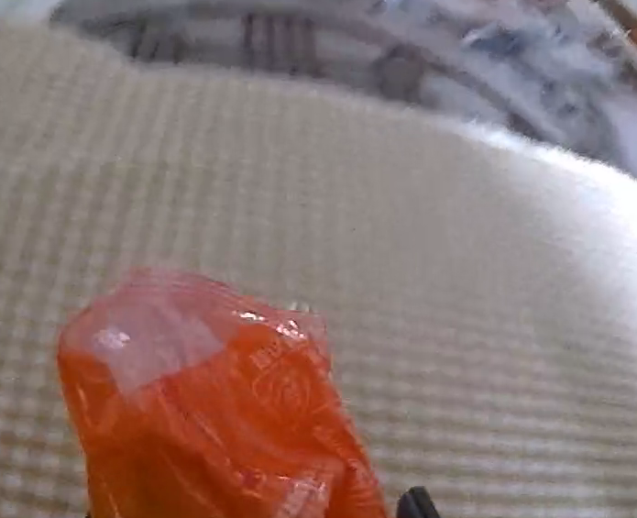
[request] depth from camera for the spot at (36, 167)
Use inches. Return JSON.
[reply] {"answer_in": 9.6}
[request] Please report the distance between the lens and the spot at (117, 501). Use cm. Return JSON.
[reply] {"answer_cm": 8.8}
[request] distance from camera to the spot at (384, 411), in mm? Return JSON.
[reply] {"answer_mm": 218}
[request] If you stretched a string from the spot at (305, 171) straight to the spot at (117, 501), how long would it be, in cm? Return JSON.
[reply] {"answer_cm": 22.9}
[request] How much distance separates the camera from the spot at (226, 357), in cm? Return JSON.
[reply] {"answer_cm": 10.8}
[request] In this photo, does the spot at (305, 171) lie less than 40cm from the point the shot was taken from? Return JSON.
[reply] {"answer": true}
